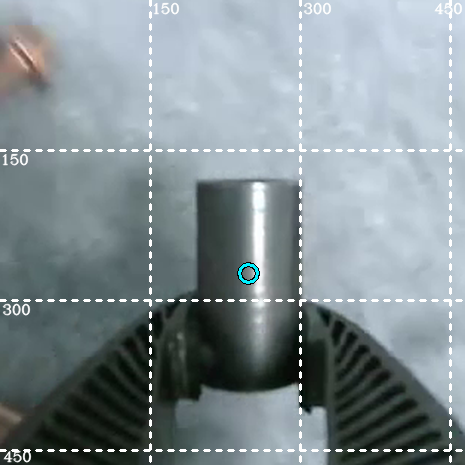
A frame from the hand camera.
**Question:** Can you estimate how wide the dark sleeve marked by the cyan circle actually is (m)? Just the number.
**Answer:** 0.018

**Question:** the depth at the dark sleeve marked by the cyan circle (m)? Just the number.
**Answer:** 0.110

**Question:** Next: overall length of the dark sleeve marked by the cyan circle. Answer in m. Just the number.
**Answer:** 0.036

